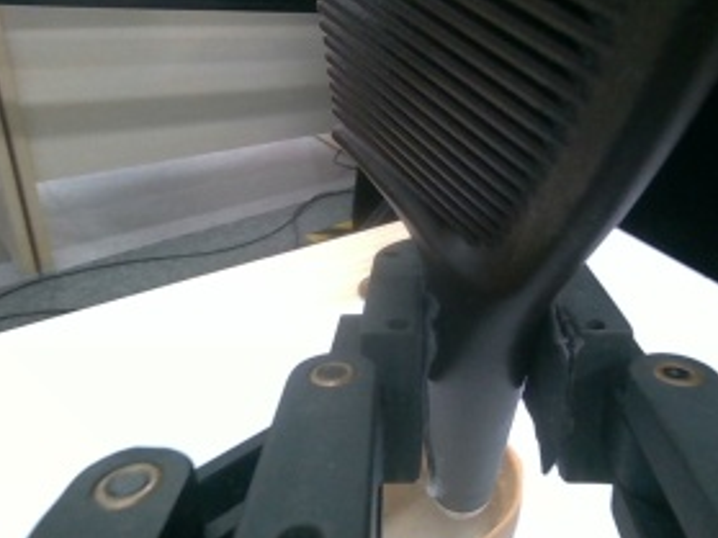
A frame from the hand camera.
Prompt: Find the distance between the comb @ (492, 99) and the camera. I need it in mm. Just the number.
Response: 63

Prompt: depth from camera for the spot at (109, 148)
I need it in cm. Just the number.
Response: 135.8

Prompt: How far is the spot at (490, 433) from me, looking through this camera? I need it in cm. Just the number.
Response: 11.2

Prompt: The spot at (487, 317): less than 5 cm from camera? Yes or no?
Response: no

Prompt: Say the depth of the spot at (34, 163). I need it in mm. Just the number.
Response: 1282

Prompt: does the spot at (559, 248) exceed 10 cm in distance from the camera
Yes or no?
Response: no

